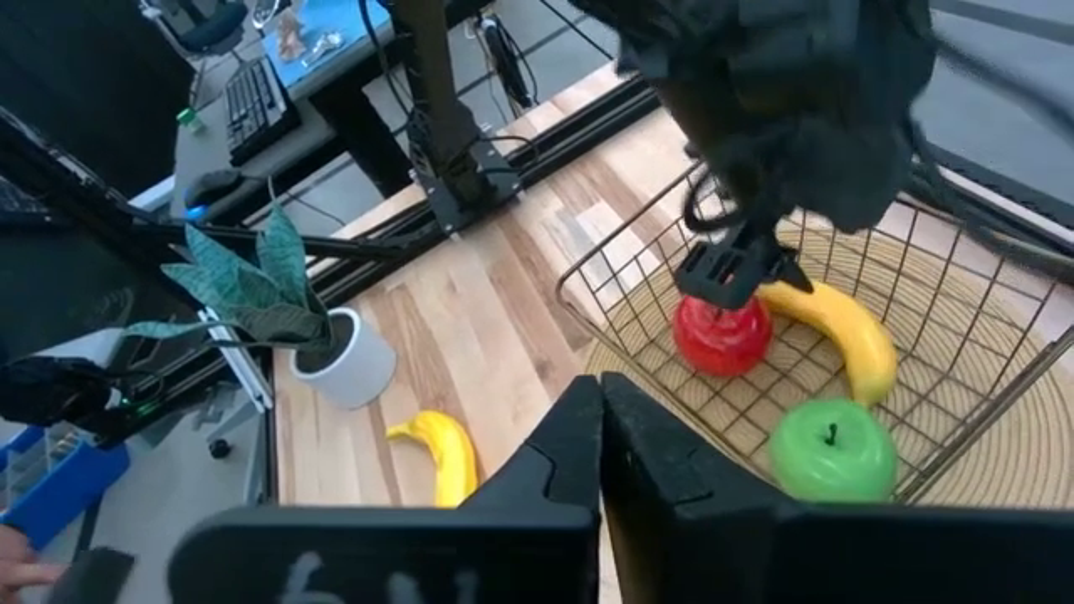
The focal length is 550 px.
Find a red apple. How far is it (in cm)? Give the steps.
Location: (722, 338)
Endpoints: (675, 336), (771, 336)
Size in pixels = 771 − 675 = 96 px
Physical size ≈ 7.6 cm
Depth = focal length × physical size / size in pixels = 550 × 7.6 / 96 = 43.5 cm
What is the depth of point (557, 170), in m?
0.79
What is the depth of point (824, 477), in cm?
35.1
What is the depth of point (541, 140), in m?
0.83
